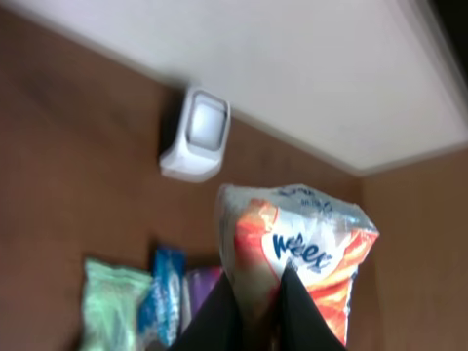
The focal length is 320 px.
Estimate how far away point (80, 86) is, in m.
0.428
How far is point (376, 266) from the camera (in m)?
1.023
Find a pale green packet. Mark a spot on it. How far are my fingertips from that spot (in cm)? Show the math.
Where the fingertips would meet: pixel (250, 288), depth ≈ 9.5 cm
Pale green packet: pixel (117, 284), depth ≈ 39.2 cm
Forward = object depth - fingertip depth = 39.2 - 9.5 = 29.7 cm
Right of the fingertips ≈ -16.8 cm
Down from the fingertips ≈ 10.1 cm
Straight-line distance = √(forward² + right² + down²) = √(29.7² + (-16.8)² + 10.1²) = 35.6 cm
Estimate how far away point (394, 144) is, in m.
0.903
